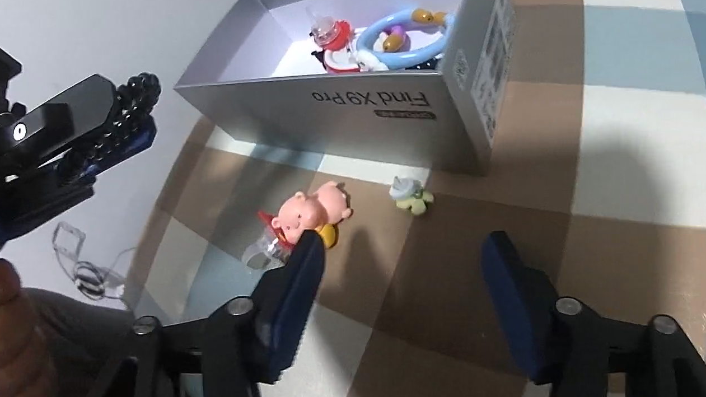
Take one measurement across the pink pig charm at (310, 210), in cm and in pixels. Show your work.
Actual size ≈ 3.6 cm
Opposite edges: (275, 227), (345, 194)
Apparent size = sqrt((345 - 275)^2 + (227 - 194)^2) = 77 px
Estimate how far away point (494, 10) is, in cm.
13.5
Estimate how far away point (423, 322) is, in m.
0.118
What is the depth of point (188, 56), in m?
0.863
